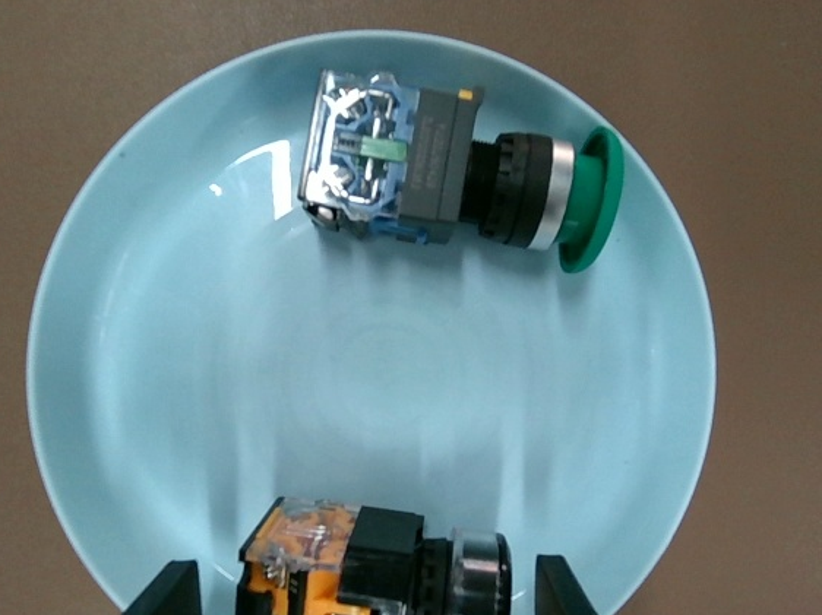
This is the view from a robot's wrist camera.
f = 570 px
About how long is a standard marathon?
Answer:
About 42 kilometres
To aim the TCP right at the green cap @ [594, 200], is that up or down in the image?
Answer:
Shift up, then it points at the green cap @ [594, 200].
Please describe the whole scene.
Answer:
A round, light blue plate sits on a plain brown surface. Near its top lies a switch with a green mushroom-shaped button and a clear and blue rear block, and near the bottom is another with an orange and black body and a silver ring. Two dark gripper tips reach in from the bottom edge, on either side of the lower switch.
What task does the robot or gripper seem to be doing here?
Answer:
Picking up push-button switches
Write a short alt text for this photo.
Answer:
Two push-button switches on a light blue plate, seen from above with gripper tips at the bottom edge.
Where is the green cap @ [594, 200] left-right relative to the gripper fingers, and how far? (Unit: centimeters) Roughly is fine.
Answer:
Maybe 6cm to the right.
